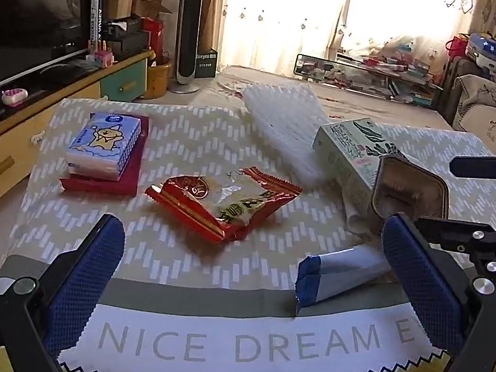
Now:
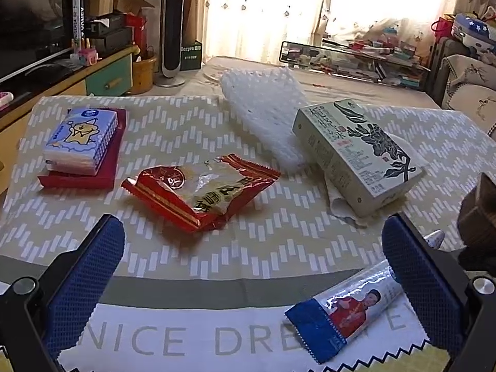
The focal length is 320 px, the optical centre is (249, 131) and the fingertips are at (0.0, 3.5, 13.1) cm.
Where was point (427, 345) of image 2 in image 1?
[434, 358]
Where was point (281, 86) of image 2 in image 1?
[302, 102]
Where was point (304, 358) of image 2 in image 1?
[320, 366]
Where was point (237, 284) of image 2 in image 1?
[257, 294]
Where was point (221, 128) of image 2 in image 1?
[243, 141]
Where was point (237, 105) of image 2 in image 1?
[260, 119]
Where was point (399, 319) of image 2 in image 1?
[409, 332]
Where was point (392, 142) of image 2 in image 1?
[408, 162]
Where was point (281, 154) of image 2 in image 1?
[301, 169]
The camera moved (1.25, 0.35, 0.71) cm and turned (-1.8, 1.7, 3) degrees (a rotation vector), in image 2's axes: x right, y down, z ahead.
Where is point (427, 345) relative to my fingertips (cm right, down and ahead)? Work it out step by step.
Same point in image 1: (434, 358)
Lens distortion: too large to triangulate
Depth ≈ 14.5 cm
Right of the camera ≈ 11.4 cm
Down from the camera ≈ 13.6 cm
Offset = (right, down, depth) − fingertips = (11.4, 13.6, 14.5) − (0.0, 3.5, 13.1) = (11.4, 10.1, 1.4) cm
Between the fingers? no
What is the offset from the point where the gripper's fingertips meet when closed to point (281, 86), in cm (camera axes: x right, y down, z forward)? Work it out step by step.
Same point in image 1: (302, 102)
Lens distortion: small
Without the rotation = (302, 102) rotated by (1.8, -1.7, -3) degrees = (291, 89)
Shift in x = 291 − 281 = 10 px
Pixels from centre = 291 − 249 = 42 px
Depth = (focal length × move right − pixels from centre × move ahead) / shift = (320 × 1.25 − 42 × 0.71) / 10 = (400 − 29.82) / 10 = 370.18 / 10 = 37.0 cm
Right of the camera = (x − centre x) × depth / focal length = (281 − 249) × 37.0 / 320 = 3.7 cm
Down from the camera = (y − centre y) × depth / focal length = (86 − 131) × 37.0 / 320 = -5.2 cm
Offset = (right, down, depth) − fingertips = (3.7, -5.2, 37.0) − (0.0, 3.5, 13.1) = (3.7, -8.7, 23.9) cm
Between the fingers? no
